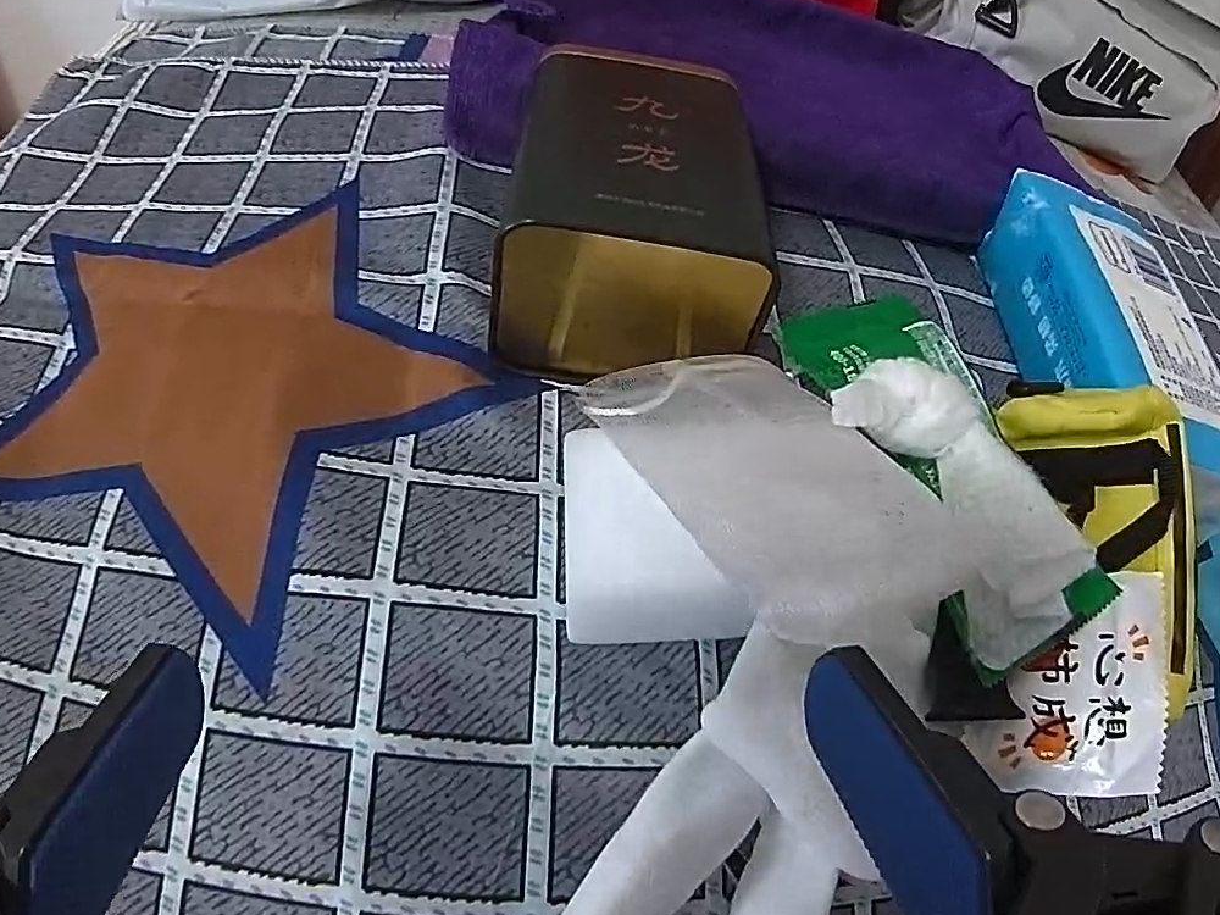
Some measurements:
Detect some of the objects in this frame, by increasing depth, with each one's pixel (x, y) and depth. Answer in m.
1. yellow pouch: [1116, 460], 0.169 m
2. green plastic packet: [826, 350], 0.213 m

